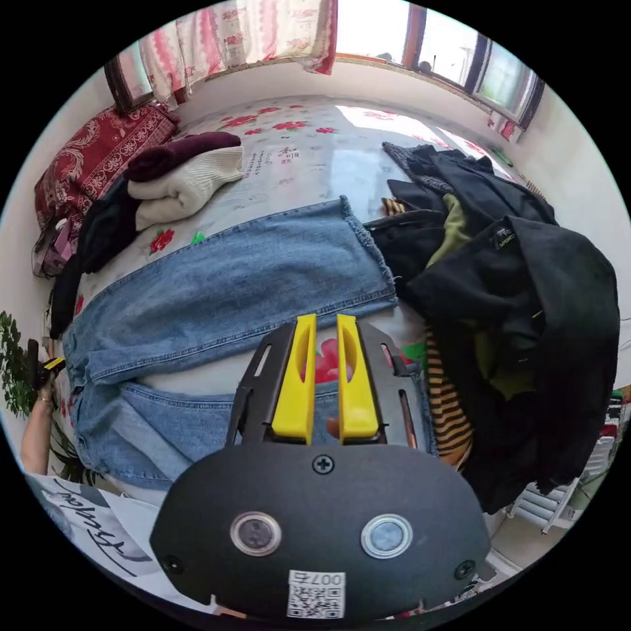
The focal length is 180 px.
Operator: In this picture, how far from the camera is pixel (271, 178) in millimetres?
Robot: 398 mm.
Operator: Is it pixel (278, 450) or pixel (313, 181) that's closer to the camera?
Robot: Pixel (278, 450).
Operator: Need to know the nearer one: pixel (403, 280) or pixel (326, 168).
Robot: Pixel (403, 280).
Operator: Find the depth of pixel (401, 309). In millimetres, please.
Robot: 287 mm.
